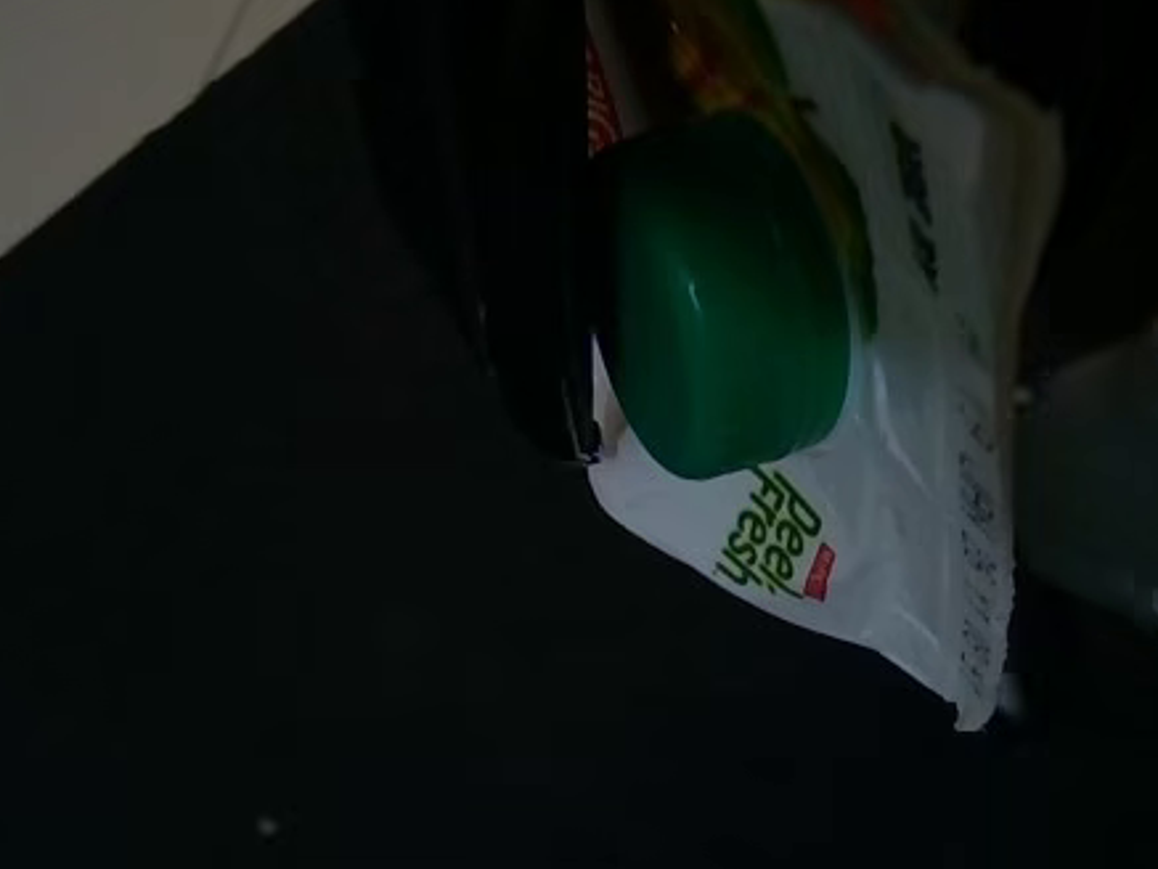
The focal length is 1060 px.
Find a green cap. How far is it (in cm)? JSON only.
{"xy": [727, 298], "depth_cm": 7.6}
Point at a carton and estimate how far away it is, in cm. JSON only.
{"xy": [891, 361], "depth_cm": 7.8}
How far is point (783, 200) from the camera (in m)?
0.077
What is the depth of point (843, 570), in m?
0.116
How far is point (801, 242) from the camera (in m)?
0.078
